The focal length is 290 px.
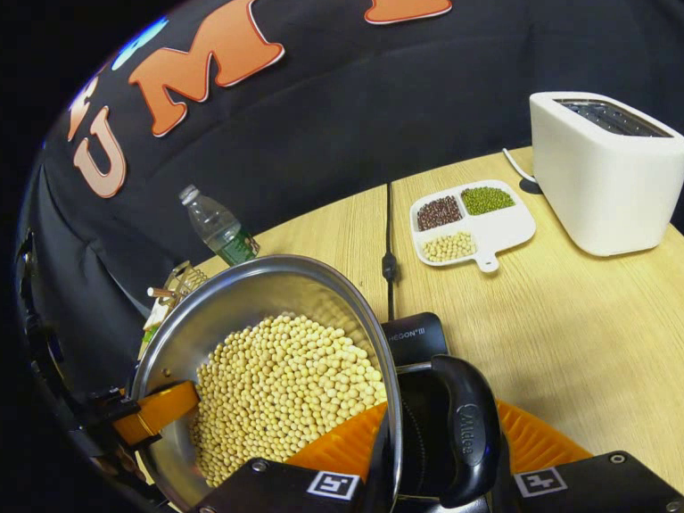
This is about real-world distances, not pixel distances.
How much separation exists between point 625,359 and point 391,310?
241mm

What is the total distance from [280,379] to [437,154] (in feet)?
1.791

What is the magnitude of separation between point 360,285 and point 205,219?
25.6cm

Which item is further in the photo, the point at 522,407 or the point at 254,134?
the point at 254,134

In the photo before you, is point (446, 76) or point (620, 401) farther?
point (446, 76)

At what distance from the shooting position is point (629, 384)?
0.121 meters

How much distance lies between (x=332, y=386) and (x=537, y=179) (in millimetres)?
388

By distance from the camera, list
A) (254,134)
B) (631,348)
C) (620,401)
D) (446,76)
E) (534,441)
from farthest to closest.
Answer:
(254,134), (446,76), (631,348), (620,401), (534,441)

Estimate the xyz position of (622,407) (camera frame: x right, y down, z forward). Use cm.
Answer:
(20.1, 12.3, 11.3)

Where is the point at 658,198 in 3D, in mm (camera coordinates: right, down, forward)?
(264, -78, 140)

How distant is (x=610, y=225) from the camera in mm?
182

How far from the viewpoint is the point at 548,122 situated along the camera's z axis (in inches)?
9.00

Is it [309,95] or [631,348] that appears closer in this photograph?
[631,348]

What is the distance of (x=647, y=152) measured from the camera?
4.92 inches

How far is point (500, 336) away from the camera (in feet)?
0.729

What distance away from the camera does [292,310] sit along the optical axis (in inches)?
9.12

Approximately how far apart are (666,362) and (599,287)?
0.361 feet

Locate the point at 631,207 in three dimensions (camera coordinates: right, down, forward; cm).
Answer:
(24.1, -6.4, 16.0)

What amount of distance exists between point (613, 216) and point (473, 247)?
0.522 feet

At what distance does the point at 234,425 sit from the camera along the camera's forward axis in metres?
0.191

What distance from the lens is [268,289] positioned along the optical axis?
23.0 centimetres

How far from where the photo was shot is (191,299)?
24.5cm

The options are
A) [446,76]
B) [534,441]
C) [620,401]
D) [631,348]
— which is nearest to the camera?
[534,441]
